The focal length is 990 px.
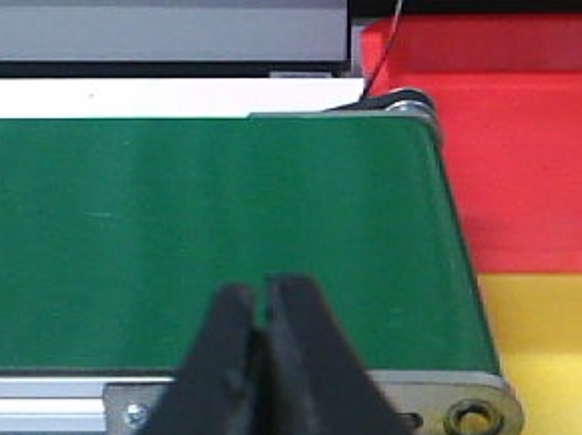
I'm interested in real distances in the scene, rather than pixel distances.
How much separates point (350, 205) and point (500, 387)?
95 mm

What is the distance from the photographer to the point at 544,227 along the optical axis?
1.494ft

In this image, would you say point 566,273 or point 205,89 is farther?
point 205,89

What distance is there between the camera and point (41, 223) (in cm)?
34.2

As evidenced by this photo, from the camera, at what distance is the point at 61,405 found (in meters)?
0.285

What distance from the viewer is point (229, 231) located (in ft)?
1.107

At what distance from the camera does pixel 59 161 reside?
0.376 metres

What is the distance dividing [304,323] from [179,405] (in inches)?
0.79

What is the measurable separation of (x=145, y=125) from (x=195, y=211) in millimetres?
68

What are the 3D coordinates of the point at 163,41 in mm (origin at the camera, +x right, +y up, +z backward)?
(-78, 107, -593)

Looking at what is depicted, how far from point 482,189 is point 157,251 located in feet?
0.682

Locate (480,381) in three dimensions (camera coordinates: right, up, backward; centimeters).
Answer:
(5.1, -4.4, -27.7)

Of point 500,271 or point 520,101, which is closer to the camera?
point 500,271

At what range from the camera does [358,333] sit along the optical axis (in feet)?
0.965

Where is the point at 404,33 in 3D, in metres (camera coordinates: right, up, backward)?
(0.067, 0.109, -0.578)

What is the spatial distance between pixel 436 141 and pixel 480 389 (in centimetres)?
13.8

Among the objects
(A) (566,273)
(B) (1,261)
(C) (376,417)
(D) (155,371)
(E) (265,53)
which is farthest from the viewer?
(E) (265,53)

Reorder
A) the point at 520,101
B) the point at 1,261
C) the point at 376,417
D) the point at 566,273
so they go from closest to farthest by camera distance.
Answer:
the point at 376,417 < the point at 1,261 < the point at 566,273 < the point at 520,101

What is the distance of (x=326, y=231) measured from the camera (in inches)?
13.27

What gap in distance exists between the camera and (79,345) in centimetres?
29.2

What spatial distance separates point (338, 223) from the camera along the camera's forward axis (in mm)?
342

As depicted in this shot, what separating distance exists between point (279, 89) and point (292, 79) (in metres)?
0.016
